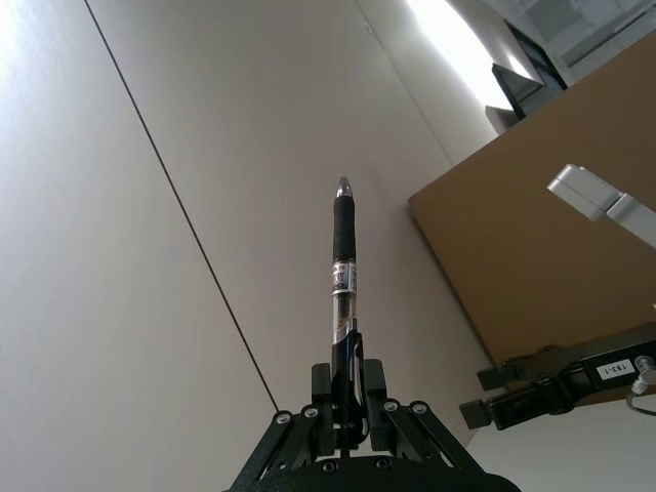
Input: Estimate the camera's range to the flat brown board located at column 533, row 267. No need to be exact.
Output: about 84 centimeters
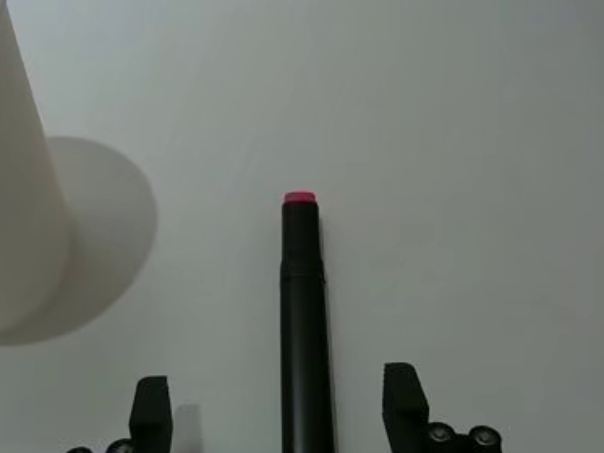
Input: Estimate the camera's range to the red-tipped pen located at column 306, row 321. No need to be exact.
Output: about 21 centimeters
